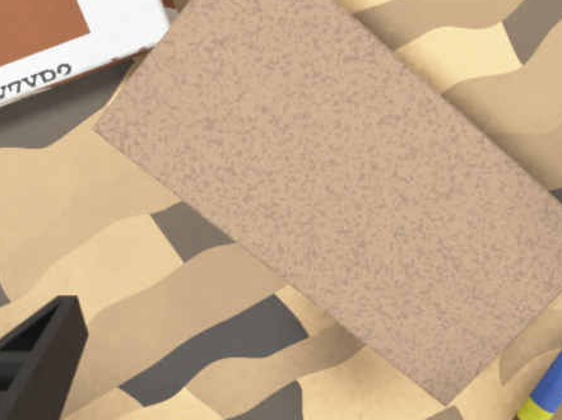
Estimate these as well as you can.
The left/right displacement of the box seen at x=31, y=37 relative to the tool tip is nine centimetres to the left.
For the fingertips to be even with the box seen at x=347, y=176, the arm must advance six centimetres.
Distance from the claw tips to the battery seen at x=553, y=386 is estimated at fifteen centimetres.
